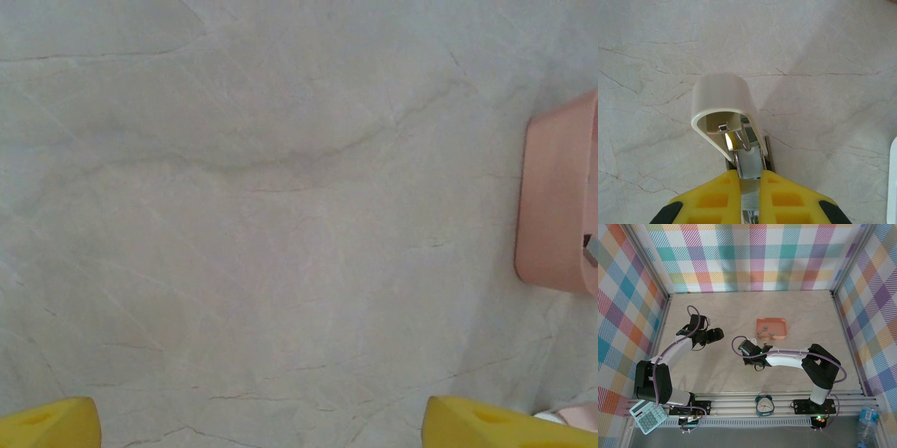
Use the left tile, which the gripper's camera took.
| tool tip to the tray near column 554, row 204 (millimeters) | 252 |
